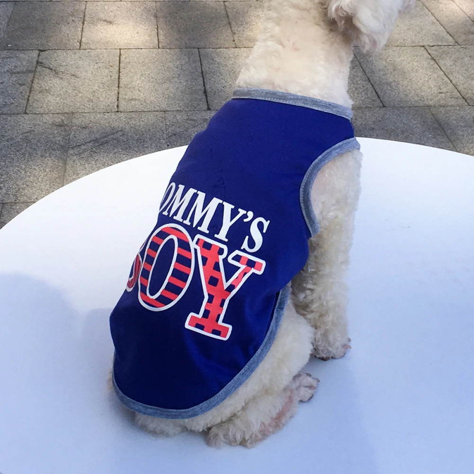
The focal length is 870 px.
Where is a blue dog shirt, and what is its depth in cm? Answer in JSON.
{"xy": [223, 252], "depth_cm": 65.5}
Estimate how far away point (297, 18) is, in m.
0.699
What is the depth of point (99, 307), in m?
0.808
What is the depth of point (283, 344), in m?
0.699
